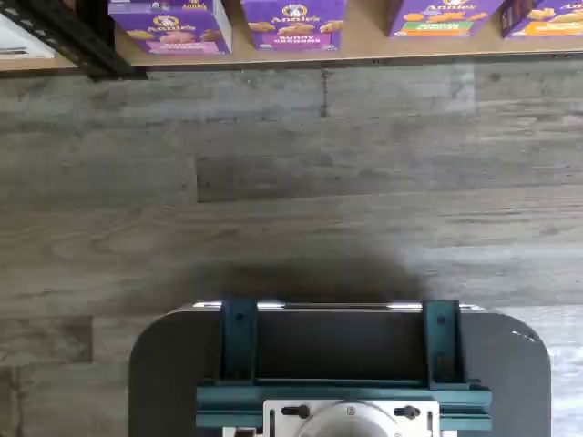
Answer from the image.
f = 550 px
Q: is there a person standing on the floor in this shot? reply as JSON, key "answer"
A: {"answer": "no"}
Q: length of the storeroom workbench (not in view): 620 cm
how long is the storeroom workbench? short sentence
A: The storeroom workbench is 620 cm long.
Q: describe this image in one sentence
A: A view looking down at a grey wood-look floor, with purple Annie's boxes on a shelf along the top and a dark rounded base with teal brackets and a metal plate at the bottom.
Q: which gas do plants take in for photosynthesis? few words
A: Carbon dioxide
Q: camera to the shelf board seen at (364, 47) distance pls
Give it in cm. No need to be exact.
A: The shelf board seen at (364, 47) sits 92 cm from the camera.
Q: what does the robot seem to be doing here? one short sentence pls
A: It seems to be moving along or working near a store-type shelf stocked with boxed snacks.
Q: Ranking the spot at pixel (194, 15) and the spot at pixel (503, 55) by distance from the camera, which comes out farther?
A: When the spot at pixel (194, 15) and the spot at pixel (503, 55) are compared by camera distance, the farther is the spot at pixel (503, 55).
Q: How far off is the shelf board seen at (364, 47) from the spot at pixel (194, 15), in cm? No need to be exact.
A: The actual distance between the spot at pixel (194, 15) and the shelf board seen at (364, 47) is close to 31 cm.
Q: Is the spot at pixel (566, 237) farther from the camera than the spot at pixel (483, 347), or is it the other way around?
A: Checking the spot at pixel (566, 237) against the spot at pixel (483, 347), the farther from the camera turns out to be the spot at pixel (566, 237).
